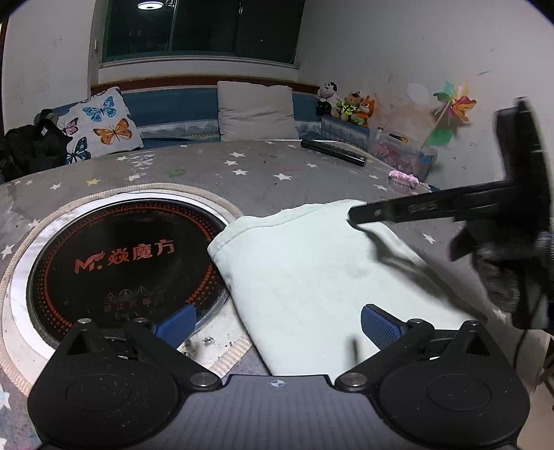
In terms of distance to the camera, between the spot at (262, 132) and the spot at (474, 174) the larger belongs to the spot at (262, 132).
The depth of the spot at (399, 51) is 1.34 m.
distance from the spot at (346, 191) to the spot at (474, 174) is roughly 1.35 m
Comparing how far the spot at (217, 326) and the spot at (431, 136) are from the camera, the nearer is the spot at (217, 326).
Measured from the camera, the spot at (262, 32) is 2.04 m away.
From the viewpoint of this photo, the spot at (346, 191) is 0.42 m away.
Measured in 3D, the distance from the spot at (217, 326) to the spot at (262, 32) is 2.96 m.
